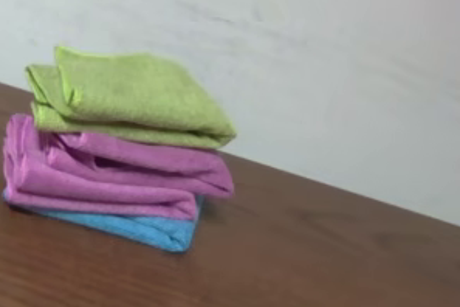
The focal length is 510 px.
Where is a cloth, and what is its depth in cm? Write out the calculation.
Pixel: (132, 98)
Edge pixels: (31, 87), (218, 105)
Apparent span = sqrt((218 - 31)^2 + (105 - 87)^2) = 188 px
Physical span: about 15.2 cm
Depth = focal length * physical span / apparent span = 510 * 15.2 / 188 = 41.2 cm
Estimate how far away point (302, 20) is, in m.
0.57
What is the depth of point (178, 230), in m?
0.41
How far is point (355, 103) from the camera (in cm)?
61.2
